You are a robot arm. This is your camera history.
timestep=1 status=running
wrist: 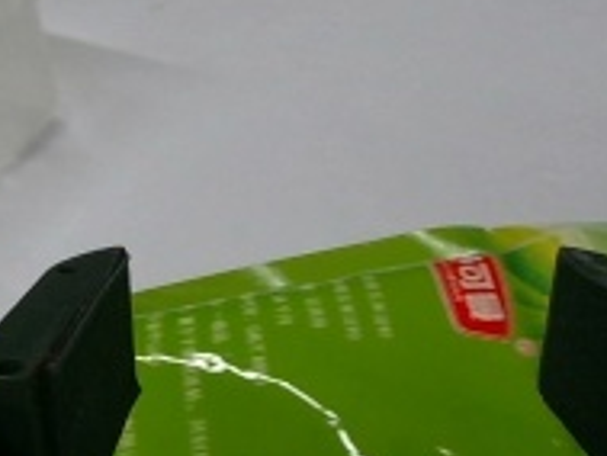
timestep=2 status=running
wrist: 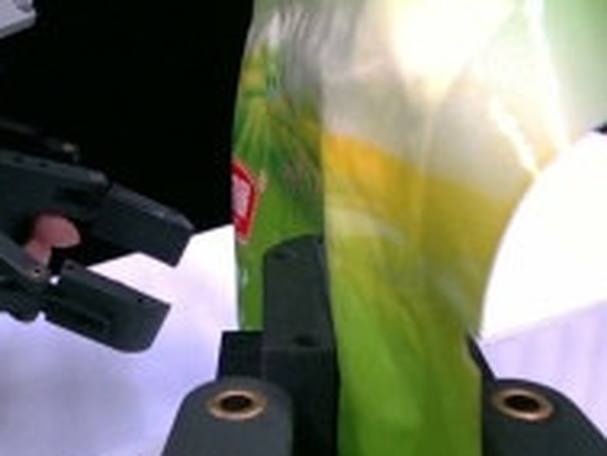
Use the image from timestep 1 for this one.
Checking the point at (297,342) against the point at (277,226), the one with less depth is the point at (297,342).
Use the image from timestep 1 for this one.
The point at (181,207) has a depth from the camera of 243mm.
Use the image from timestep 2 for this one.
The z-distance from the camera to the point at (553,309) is 363mm.
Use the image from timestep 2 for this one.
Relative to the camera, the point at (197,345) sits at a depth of 357mm.
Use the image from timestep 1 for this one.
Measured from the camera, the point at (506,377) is 155mm away.
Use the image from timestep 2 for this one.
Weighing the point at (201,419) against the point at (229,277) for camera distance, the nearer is the point at (201,419).
